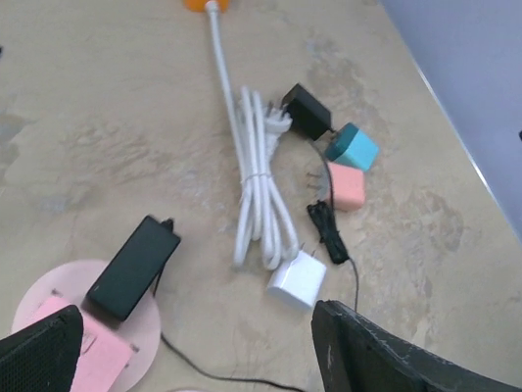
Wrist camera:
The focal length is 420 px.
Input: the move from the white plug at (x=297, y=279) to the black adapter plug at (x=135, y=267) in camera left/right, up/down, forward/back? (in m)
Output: Left by 0.120 m, up by 0.017 m, back by 0.093 m.
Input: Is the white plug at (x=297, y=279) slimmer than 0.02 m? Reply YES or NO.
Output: NO.
